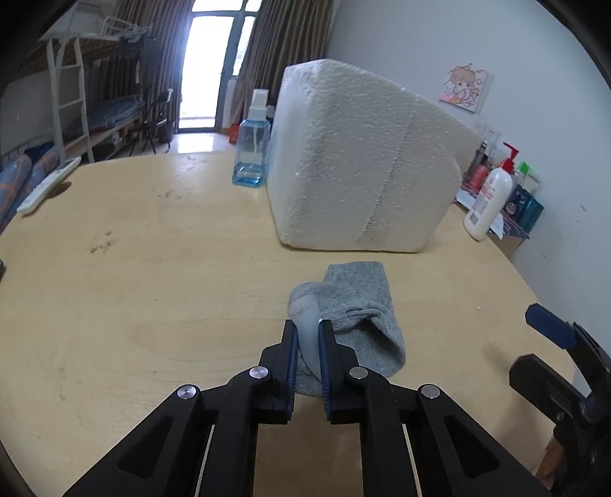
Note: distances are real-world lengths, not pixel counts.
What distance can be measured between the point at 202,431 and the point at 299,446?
6.9 cm

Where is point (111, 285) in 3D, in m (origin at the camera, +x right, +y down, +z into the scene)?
(-0.154, 0.015, 0.138)

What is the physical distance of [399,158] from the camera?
0.163 meters

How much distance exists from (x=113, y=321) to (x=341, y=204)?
19.6cm

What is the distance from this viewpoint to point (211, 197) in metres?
0.253

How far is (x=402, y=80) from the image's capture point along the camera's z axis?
1247 millimetres

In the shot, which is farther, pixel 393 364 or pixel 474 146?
pixel 474 146

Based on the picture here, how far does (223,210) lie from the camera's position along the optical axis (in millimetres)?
239

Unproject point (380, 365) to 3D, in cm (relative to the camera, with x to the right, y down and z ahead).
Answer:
(4.9, 6.6, 14.0)

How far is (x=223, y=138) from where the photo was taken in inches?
106.69

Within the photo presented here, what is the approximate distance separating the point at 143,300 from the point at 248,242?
10.7 cm

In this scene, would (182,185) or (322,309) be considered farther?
(182,185)

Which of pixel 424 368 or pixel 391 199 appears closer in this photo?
pixel 424 368

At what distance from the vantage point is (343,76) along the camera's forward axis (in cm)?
11.0

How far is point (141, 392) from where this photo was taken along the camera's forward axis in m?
0.096

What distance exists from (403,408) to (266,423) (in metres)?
0.046

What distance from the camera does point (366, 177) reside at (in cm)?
17.0
